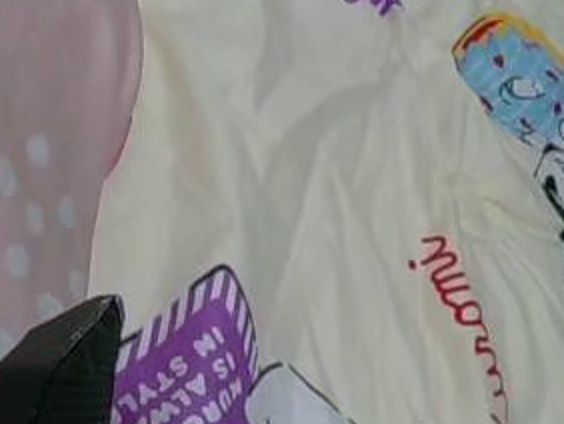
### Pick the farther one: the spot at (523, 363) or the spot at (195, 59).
the spot at (523, 363)

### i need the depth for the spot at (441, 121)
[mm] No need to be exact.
approx. 563mm

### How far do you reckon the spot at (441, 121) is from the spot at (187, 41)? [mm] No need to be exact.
approx. 213mm

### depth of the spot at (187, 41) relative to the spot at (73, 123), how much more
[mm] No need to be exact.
approx. 132mm

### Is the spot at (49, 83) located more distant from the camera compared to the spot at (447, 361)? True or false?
false

